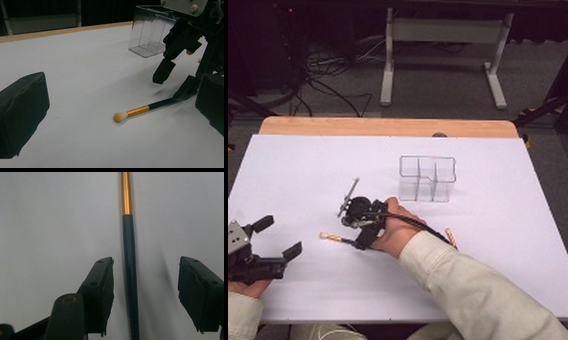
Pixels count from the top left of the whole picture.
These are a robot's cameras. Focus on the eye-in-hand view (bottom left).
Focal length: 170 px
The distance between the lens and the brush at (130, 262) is 118 mm.
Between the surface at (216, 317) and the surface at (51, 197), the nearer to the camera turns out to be the surface at (216, 317).
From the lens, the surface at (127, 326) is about 121 mm away.
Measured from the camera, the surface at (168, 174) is 122 mm away.
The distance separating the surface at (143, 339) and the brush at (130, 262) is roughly 57 mm.
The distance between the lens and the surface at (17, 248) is 136 mm.
